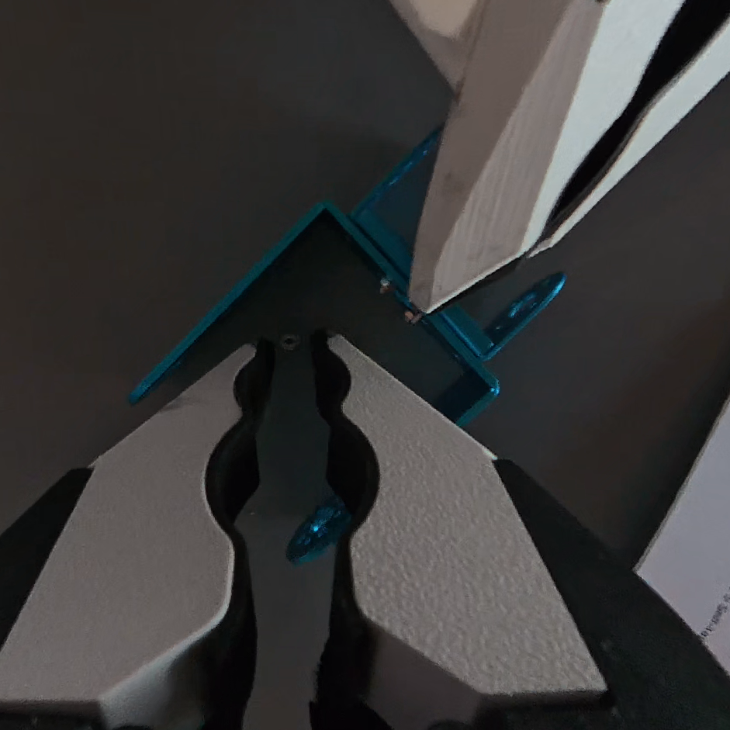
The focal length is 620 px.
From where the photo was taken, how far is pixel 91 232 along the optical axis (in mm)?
149

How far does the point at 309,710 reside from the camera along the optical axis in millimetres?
171

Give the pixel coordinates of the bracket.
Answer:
(467,379)

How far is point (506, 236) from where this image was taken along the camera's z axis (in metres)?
0.110

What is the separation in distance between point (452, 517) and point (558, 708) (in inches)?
1.09

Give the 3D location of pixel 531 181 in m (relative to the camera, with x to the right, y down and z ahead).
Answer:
(0.025, -0.028, 0.100)

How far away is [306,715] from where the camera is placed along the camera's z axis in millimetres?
171

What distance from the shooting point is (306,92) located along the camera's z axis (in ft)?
0.494

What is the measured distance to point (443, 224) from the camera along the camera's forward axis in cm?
11.1

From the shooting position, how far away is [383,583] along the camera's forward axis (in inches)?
2.97

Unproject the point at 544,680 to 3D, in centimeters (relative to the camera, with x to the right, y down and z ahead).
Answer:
(1.8, 3.3, 6.6)

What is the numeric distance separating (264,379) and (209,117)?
6.9 cm

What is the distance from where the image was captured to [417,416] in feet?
0.351
